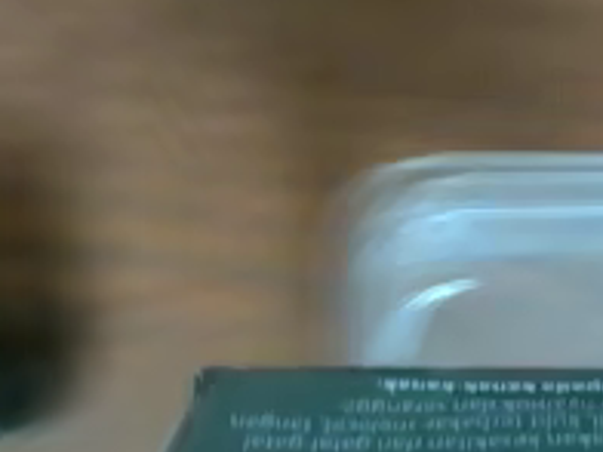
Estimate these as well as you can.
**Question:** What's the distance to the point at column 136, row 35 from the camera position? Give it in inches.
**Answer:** about 12.6 inches

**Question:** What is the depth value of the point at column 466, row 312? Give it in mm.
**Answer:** about 305 millimeters

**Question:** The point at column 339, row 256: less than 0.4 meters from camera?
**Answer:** yes

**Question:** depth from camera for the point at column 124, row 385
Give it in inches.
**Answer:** about 11.9 inches

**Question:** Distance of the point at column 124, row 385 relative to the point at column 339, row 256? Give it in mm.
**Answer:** about 71 millimeters

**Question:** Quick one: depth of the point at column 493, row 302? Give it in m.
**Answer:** about 0.306 meters

